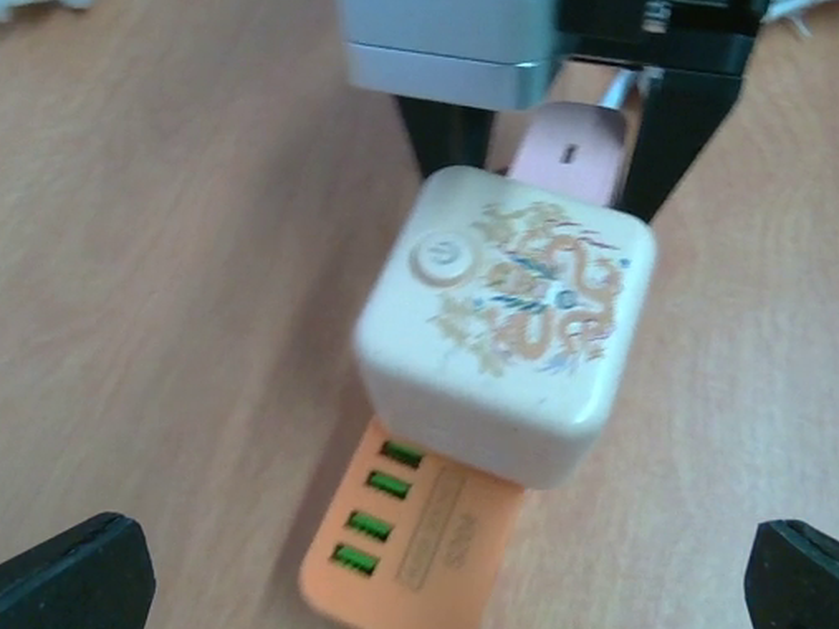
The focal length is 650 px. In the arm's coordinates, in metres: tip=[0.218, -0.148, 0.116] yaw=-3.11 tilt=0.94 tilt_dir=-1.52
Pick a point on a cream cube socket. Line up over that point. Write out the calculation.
Cream cube socket: pixel (502, 315)
Going straight down, the gripper lands at: (462, 604)
Offset right in the image ≈ 0.010 m
Offset up in the image ≈ 0.051 m
Image right, in the arm's axes = (cos(yaw), sin(yaw)) = (cos(-3.11), sin(-3.11)) = (-1.000, -0.032)
Image up, in the arm's axes = (-sin(yaw), cos(yaw)) = (0.032, -1.000)
Move = offset right × image right + offset up × image up = 0.010 × (-1.000, -0.032) + 0.051 × (0.032, -1.000) = (-0.008, -0.051) m
Target = tip + move = (0.218, -0.148) + (-0.008, -0.051) = (0.210, -0.199) m
Length of the move = √((-0.008)² + (-0.051)²) = 0.052 m
Lined up before the move (within 0.02 m)? 0.052 ≥ 0.02, so no
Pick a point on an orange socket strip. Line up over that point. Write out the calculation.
Orange socket strip: pixel (406, 553)
Going straight down, the gripper lands at: (462, 604)
Offset right in the image ≈ -0.015 m
Offset up in the image ≈ 0.012 m
Image right, in the arm's axes = (cos(yaw), sin(yaw)) = (cos(-3.11), sin(-3.11)) = (-1.000, -0.032)
Image up, in the arm's axes = (-sin(yaw), cos(yaw)) = (0.032, -1.000)
Move = offset right × image right + offset up × image up = -0.015 × (-1.000, -0.032) + 0.012 × (0.032, -1.000) = (0.015, -0.012) m
Target = tip + move = (0.218, -0.148) + (0.015, -0.012) = (0.233, -0.160) m
Length of the move = √(0.015² + (-0.012)²) = 0.019 m
Lined up before the move (within 0.02 m)? 0.019 < 0.02, so yes
